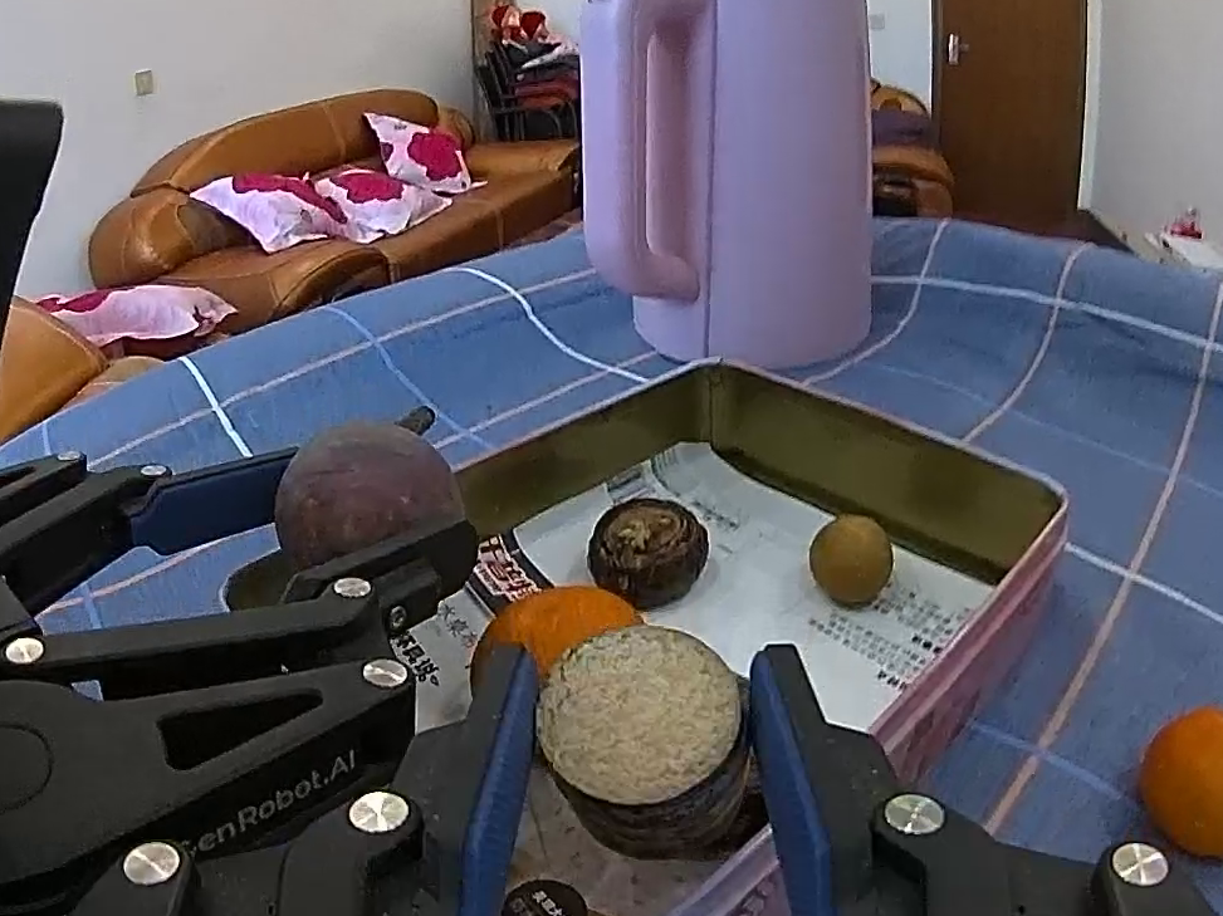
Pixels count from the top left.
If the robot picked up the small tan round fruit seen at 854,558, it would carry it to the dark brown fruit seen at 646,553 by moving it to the left in the frame.
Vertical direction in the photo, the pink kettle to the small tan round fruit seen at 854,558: down.
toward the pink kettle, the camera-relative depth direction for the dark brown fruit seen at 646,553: farther
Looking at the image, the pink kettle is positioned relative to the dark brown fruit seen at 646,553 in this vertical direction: up.
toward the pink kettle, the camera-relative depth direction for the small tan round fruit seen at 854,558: farther
